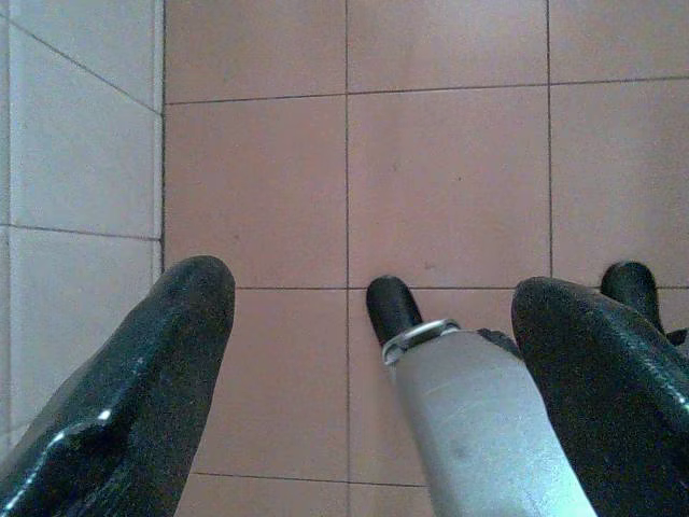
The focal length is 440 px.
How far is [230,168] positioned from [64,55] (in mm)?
255

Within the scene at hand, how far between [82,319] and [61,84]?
0.267 metres

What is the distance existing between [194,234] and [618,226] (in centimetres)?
63.4

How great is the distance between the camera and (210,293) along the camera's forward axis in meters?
0.085

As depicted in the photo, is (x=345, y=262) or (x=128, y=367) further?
(x=345, y=262)

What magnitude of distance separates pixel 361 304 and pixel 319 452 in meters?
0.240

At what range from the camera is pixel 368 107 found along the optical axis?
2.178ft

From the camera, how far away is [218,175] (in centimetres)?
69.3

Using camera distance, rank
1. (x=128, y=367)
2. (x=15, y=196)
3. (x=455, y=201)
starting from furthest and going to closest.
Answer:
1. (x=455, y=201)
2. (x=15, y=196)
3. (x=128, y=367)

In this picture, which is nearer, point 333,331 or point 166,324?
point 166,324

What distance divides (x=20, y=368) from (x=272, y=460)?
1.274 ft

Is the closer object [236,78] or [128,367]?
[128,367]

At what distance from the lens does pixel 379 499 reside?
667 mm

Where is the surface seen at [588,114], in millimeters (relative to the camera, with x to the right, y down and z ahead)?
(342, -204, 625)

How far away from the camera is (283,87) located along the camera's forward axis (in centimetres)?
68.0

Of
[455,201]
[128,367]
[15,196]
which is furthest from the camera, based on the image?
[455,201]

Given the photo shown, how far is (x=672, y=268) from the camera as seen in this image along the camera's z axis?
60.7 cm

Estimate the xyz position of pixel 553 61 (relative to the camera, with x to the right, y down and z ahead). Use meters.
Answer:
(0.295, -0.282, 0.631)

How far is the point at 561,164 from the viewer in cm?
62.9

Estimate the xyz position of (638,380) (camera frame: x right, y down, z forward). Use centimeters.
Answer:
(4.2, 1.8, 6.3)

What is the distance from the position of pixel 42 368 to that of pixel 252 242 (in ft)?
1.058

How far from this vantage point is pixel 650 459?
0.202 ft

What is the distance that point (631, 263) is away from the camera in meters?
0.612
